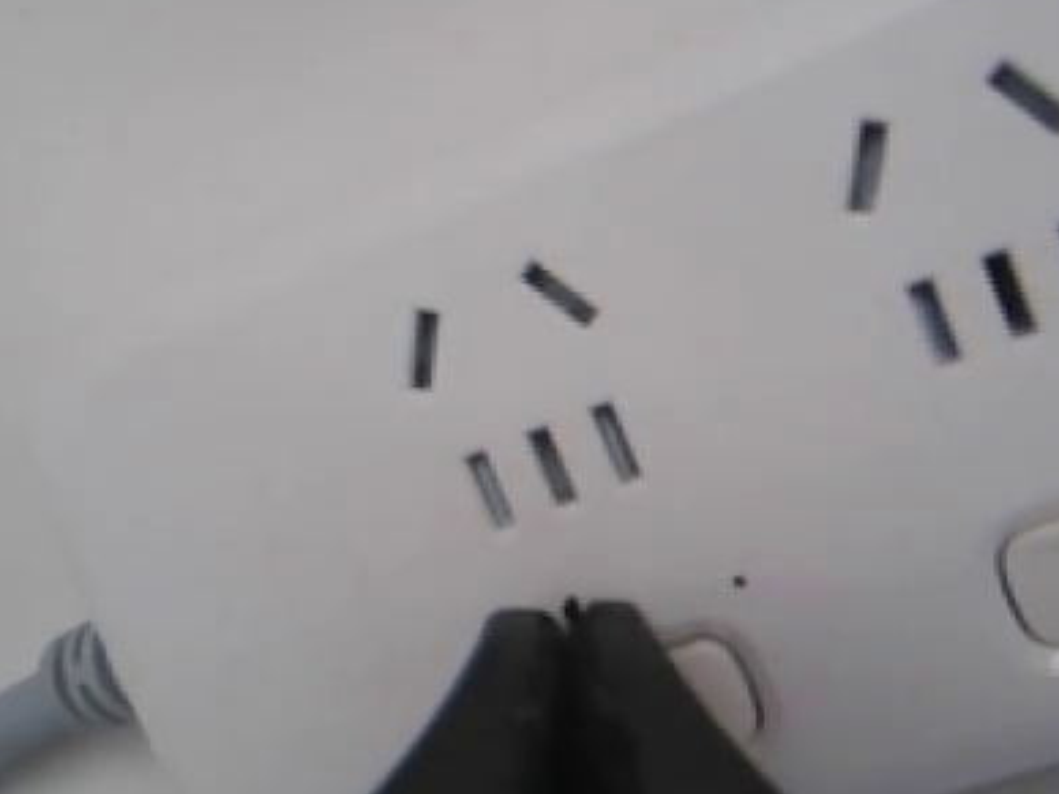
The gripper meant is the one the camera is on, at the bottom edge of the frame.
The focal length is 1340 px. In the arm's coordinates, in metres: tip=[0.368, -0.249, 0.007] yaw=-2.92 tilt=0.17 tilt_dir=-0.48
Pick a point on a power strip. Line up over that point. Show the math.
Power strip: at (839, 399)
Spot straight below the gripper: (616, 599)
Gap right in the picture ≈ 0.022 m
Gap up in the picture ≈ 0.031 m
Picture right, in the arm's axes = (cos(yaw), sin(yaw)) = (cos(-2.92), sin(-2.92)) = (-0.976, -0.220)
Picture up, in the arm's axes = (-sin(yaw), cos(yaw)) = (0.220, -0.976)
Move = gap right * picture right + gap up * picture up = 0.022 * (-0.976, -0.220) + 0.031 * (0.220, -0.976) = (-0.015, -0.035) m
Goal = tip + move = (0.368, -0.249) + (-0.015, -0.035) = (0.353, -0.284) m
Length of the move = sqrt((-0.015)^2 + (-0.035)^2) = 0.038 m
Lined up before the move (within 0.02 m)? 0.038 >= 0.02, so no
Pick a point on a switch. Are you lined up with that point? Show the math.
Switch: at (724, 680)
Spot straight below the gripper: (616, 599)
Gap right in the picture ≈ 0.013 m
Gap up in the picture ≈ 0.007 m, ignoring height (the point only appears below the landing spot because of the viewpoint)
Picture right, in the arm's axes = (cos(yaw), sin(yaw)) = (cos(-2.92), sin(-2.92)) = (-0.976, -0.220)
Picture up, in the arm's axes = (-sin(yaw), cos(yaw)) = (0.220, -0.976)
Move = gap right * picture right + gap up * picture up = 0.013 * (-0.976, -0.220) + 0.007 * (0.220, -0.976) = (-0.011, -0.010) m
Goal = tip + move = (0.368, -0.249) + (-0.011, -0.010) = (0.357, -0.259) m
Length of the move = sqrt((-0.011)^2 + (-0.010)^2) = 0.015 m
Lined up (within 0.02 m)? 0.015 < 0.02, so yes
